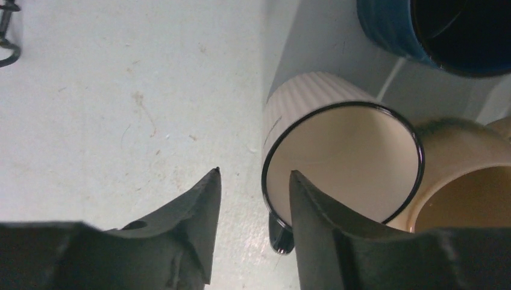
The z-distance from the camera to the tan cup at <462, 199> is 21.4 centimeters.
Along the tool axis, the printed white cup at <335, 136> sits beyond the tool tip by 7.0 centimeters.
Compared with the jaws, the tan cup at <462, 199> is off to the right.
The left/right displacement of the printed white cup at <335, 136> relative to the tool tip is 7.1 centimeters right.
